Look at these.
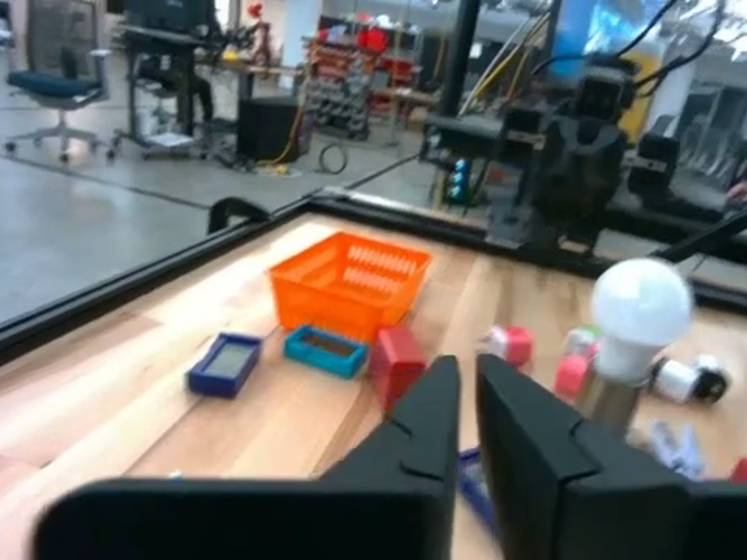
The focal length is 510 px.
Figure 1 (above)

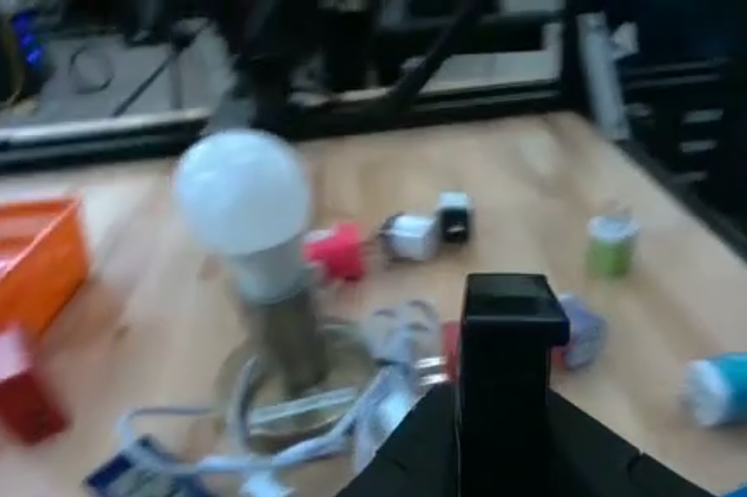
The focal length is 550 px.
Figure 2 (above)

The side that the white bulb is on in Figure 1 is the right.
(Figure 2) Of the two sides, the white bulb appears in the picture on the left.
